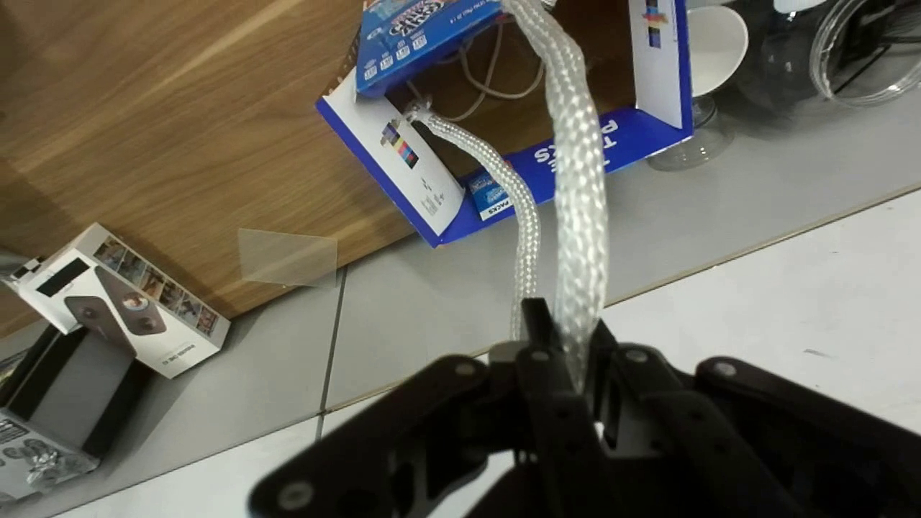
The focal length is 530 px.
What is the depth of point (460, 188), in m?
0.496
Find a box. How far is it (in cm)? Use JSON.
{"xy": [97, 288], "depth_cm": 69.6}
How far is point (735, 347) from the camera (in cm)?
43.5
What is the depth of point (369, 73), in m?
0.387
